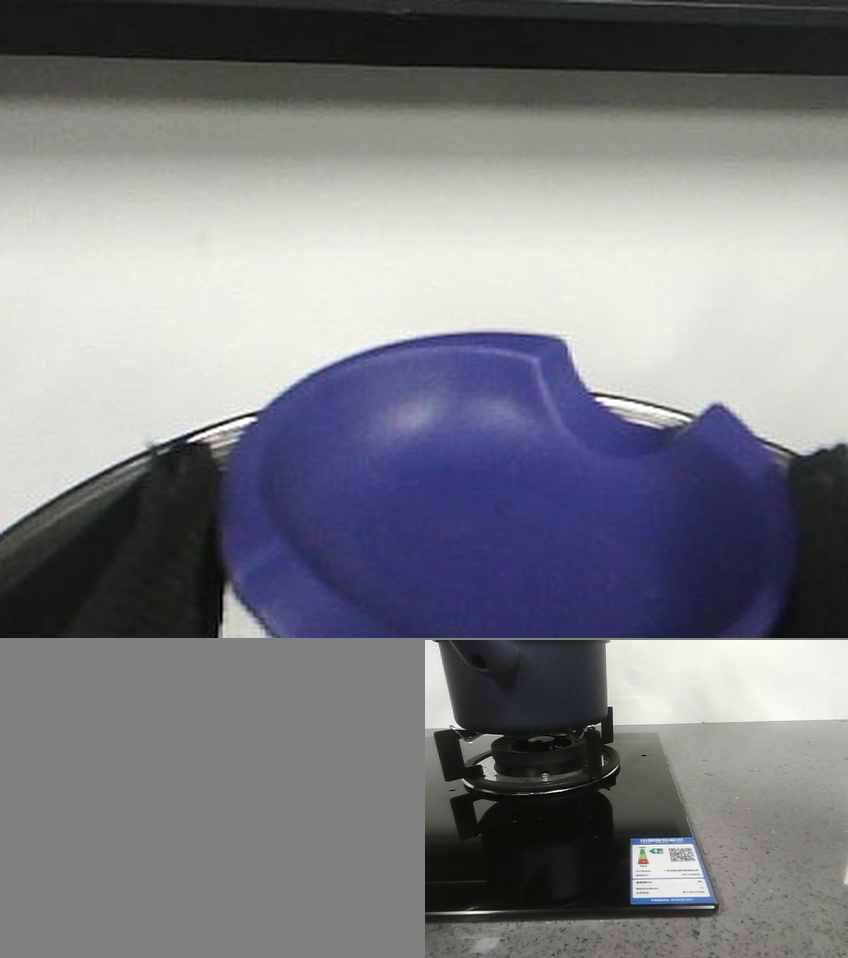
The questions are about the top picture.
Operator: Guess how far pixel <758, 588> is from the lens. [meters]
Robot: 0.106
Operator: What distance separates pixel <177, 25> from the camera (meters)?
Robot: 0.309
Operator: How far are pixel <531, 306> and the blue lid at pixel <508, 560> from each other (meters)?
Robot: 0.314
